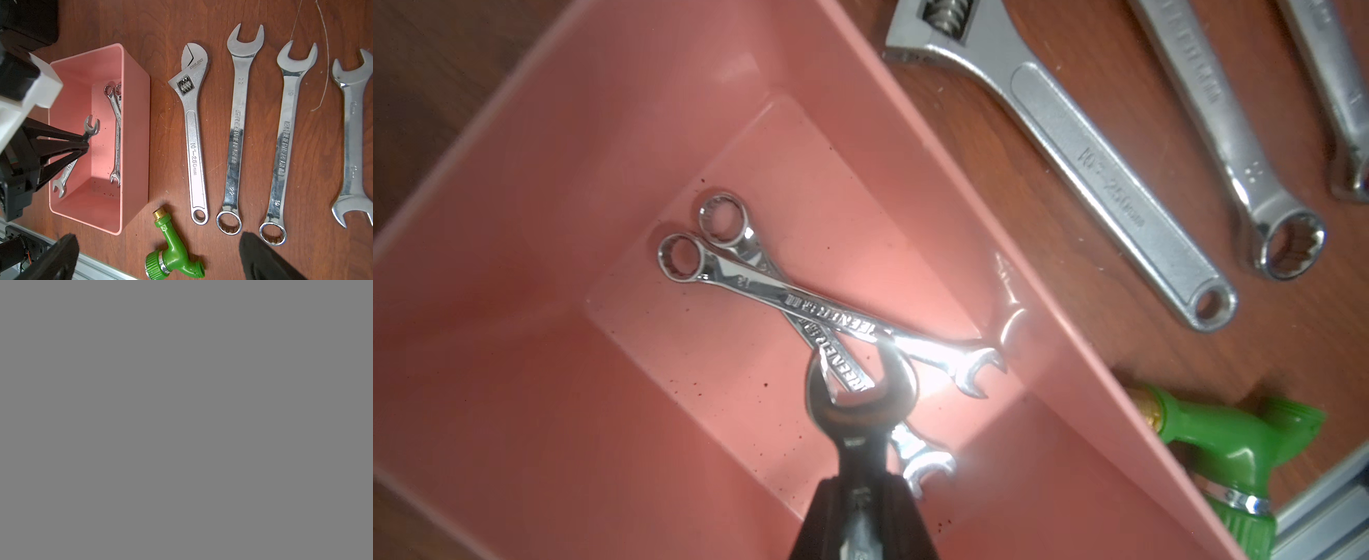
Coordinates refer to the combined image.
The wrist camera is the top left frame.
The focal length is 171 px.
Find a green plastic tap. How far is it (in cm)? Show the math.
Position in the image: (172, 250)
Opposite edges: (145, 266), (182, 242)
Size in pixels = √((182 − 145)² + (266 − 242)²) = 44 px
Actual size ≈ 6.6 cm
Depth = focal length × actual size ÷ size in pixels = 171 × 6.6 ÷ 44 = 25.6 cm
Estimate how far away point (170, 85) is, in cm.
25.5
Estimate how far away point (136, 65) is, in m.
0.237
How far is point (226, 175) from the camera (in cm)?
22.7
